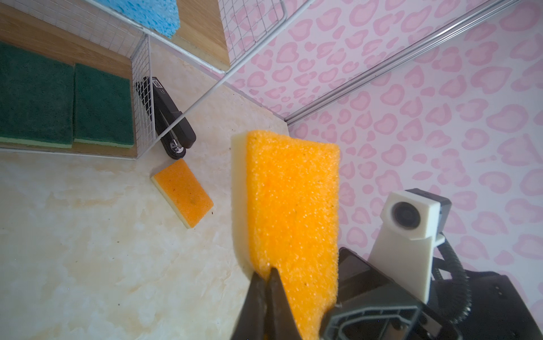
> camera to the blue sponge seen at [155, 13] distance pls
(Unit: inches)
Its depth is about 4.9 in.
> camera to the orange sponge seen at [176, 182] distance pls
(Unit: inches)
Its depth is about 14.4 in.
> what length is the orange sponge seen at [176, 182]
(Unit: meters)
My estimate is 0.114 m.
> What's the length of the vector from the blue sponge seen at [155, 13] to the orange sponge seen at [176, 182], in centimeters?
Estimated: 28.5 cm.
